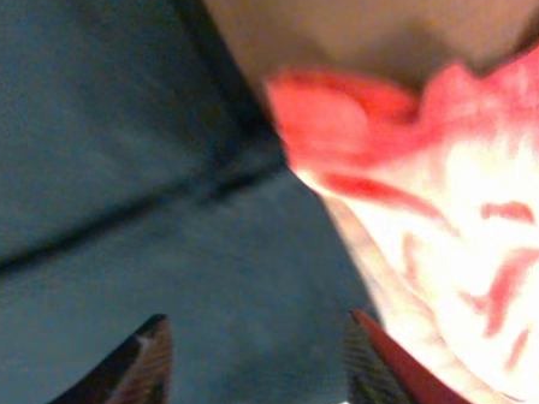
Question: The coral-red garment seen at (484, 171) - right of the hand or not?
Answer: yep

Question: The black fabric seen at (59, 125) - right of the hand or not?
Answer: nope

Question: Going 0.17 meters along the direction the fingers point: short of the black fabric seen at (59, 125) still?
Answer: nope

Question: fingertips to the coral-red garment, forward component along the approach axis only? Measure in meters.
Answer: 0.049 meters

